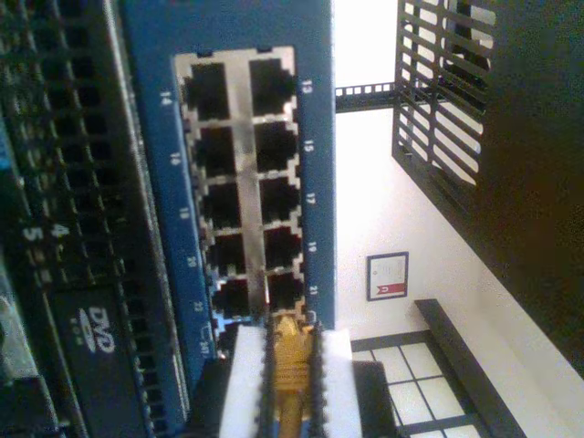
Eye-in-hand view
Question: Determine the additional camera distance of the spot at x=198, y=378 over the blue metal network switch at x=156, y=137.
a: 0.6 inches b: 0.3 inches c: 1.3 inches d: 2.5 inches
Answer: c: 1.3 inches

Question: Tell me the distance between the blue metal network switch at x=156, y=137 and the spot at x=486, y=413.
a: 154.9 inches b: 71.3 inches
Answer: a: 154.9 inches

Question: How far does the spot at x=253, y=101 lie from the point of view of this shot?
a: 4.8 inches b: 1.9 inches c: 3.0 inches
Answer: a: 4.8 inches

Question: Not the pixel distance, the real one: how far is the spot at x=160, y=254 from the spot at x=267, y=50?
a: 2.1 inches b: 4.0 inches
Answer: a: 2.1 inches

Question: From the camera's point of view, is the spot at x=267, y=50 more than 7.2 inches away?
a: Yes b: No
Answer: b: No

